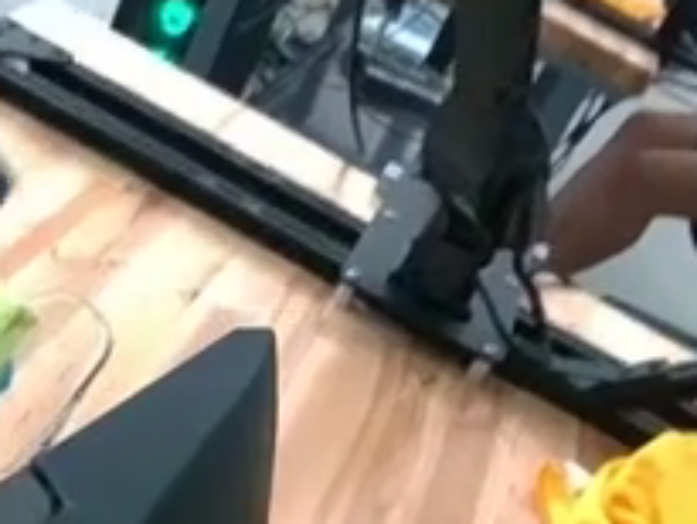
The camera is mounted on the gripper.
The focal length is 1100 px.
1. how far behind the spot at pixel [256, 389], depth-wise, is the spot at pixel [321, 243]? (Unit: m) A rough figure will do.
It's 0.71m deeper.
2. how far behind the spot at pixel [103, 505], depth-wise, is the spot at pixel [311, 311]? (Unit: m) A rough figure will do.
It's 0.69m deeper.
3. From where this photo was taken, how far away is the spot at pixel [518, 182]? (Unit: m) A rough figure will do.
Estimated at 0.74m.
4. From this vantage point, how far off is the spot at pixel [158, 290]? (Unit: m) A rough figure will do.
Around 0.70m.
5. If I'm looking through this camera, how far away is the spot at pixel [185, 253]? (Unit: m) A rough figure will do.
Roughly 0.75m.
